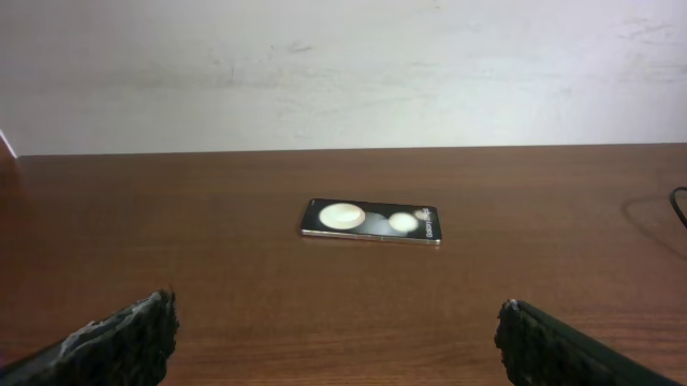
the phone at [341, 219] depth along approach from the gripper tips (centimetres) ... 30.9
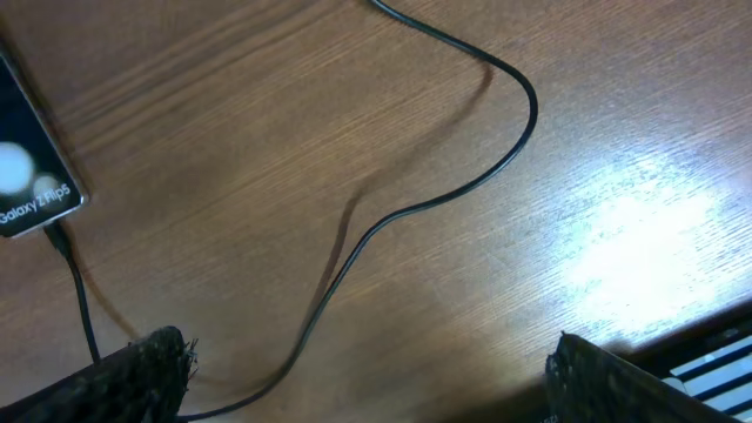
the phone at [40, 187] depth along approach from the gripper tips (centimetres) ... 17.8
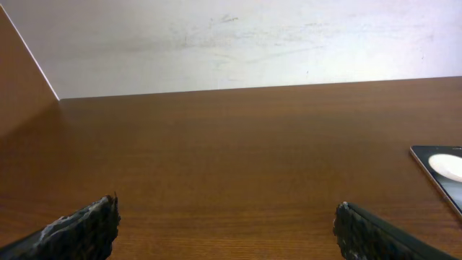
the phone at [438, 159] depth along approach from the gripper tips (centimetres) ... 21.3
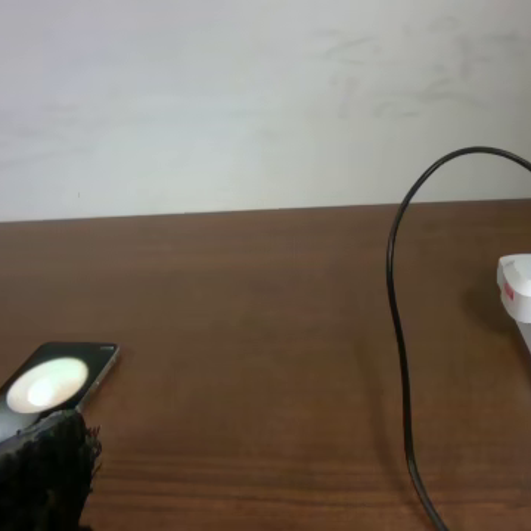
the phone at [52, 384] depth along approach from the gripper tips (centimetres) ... 21.4
